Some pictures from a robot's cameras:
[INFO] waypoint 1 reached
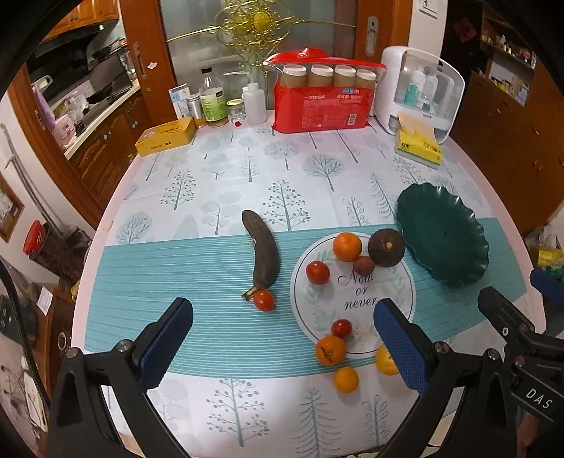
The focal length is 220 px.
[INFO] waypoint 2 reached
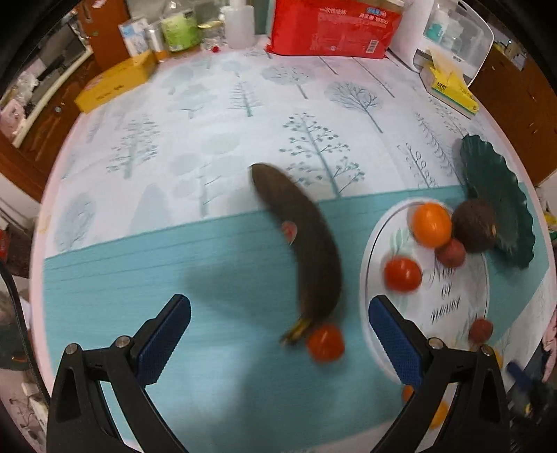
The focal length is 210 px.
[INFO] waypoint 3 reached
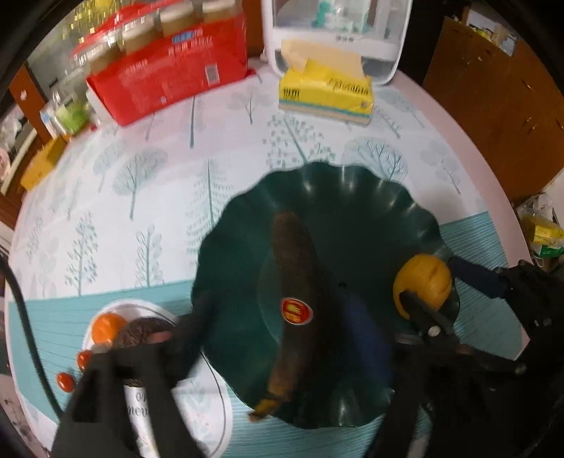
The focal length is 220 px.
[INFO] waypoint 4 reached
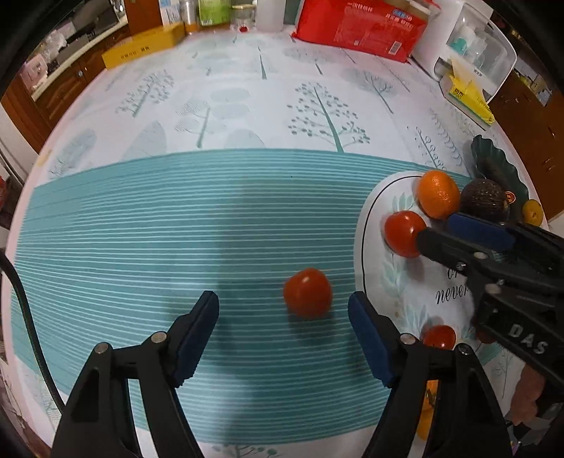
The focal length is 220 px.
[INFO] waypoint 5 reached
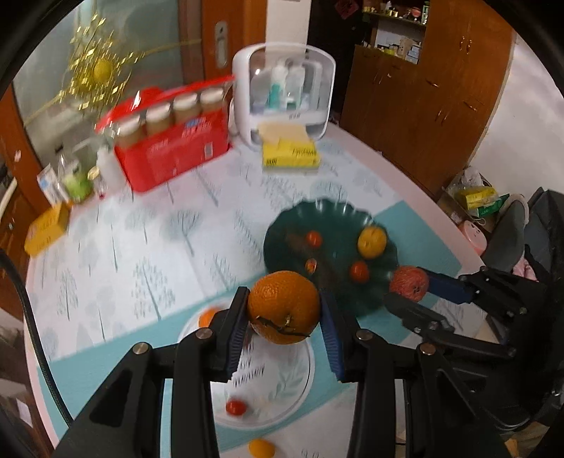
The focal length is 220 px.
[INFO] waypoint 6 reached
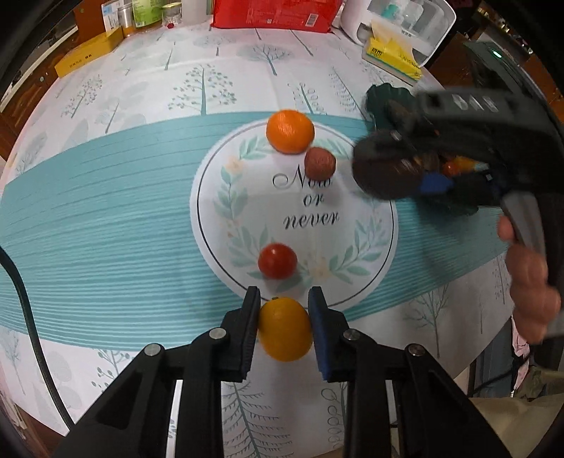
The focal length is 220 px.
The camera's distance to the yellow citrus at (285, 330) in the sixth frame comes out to 4.0 in.
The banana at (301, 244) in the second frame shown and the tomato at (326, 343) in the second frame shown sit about 2.9 in from each other.
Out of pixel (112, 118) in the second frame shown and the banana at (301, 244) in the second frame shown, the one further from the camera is pixel (112, 118) in the second frame shown.
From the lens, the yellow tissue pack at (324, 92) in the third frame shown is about 9.3 in away.
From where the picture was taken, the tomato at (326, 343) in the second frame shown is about 5.2 in away.
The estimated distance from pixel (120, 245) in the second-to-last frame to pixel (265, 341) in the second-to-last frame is 13.6 in.
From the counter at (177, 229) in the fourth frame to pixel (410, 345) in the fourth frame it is 6.0 in.
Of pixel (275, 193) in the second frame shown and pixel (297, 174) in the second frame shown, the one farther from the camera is pixel (297, 174) in the second frame shown.
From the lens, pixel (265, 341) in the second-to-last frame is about 11.2 in away.
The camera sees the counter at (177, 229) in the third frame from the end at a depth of 5.5 in.
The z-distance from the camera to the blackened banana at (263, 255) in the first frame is 12.1 in.
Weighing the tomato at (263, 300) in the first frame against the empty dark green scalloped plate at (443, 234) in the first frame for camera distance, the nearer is the tomato.
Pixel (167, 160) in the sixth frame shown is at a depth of 6.9 in.
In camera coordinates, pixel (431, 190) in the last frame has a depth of 5.8 in.
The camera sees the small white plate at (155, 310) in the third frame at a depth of 7.0 in.
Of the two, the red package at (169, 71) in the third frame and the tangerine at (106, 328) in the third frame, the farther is the red package.
